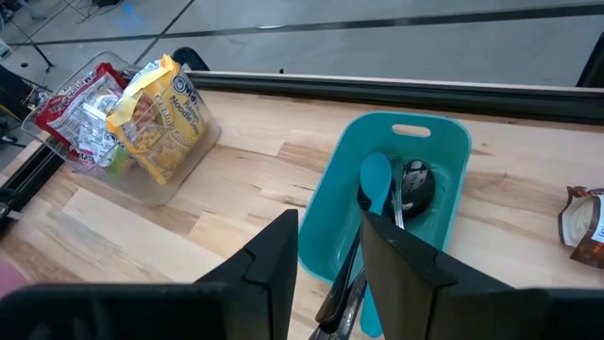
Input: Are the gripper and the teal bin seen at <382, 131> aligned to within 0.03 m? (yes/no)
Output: no
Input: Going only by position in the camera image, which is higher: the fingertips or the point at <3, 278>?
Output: The fingertips are higher in the camera image.
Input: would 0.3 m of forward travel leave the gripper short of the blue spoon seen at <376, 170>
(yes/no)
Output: no
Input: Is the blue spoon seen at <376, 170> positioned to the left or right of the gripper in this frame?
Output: My answer: right.
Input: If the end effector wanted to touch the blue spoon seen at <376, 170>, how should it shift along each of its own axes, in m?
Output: It's 0.059 m right, 0.045 m down and 0.177 m forward in the gripper's frame.
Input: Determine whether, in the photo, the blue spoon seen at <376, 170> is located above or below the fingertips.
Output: In the photo, the blue spoon seen at <376, 170> is above the fingertips.
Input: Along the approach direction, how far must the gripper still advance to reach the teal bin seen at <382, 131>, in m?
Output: 0.188 m forward.
